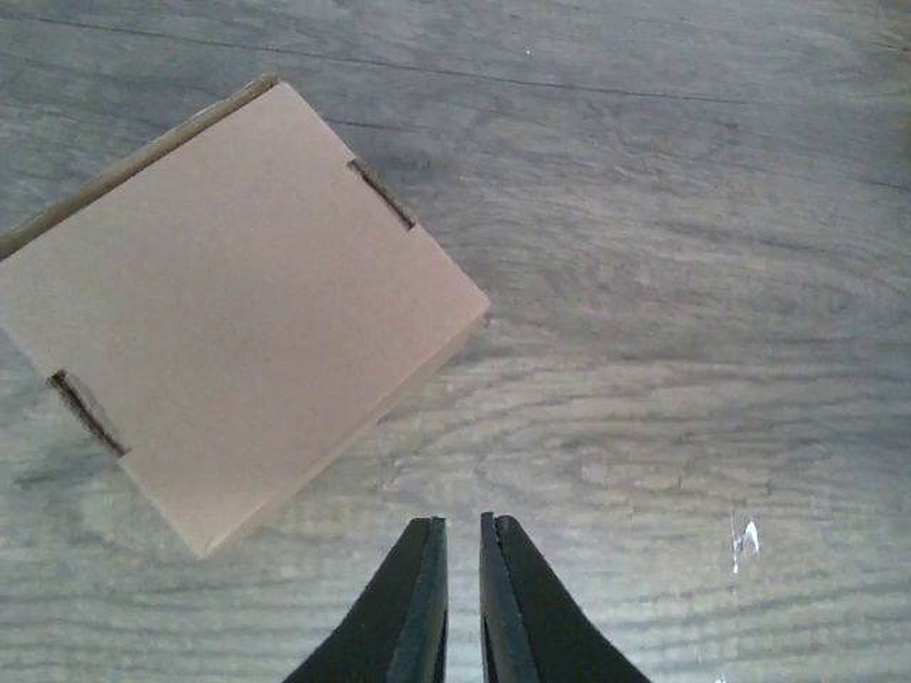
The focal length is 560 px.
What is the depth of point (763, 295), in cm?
27.3
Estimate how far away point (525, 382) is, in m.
0.24
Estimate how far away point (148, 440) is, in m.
0.15
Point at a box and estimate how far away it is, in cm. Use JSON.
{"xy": [235, 299], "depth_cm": 16.0}
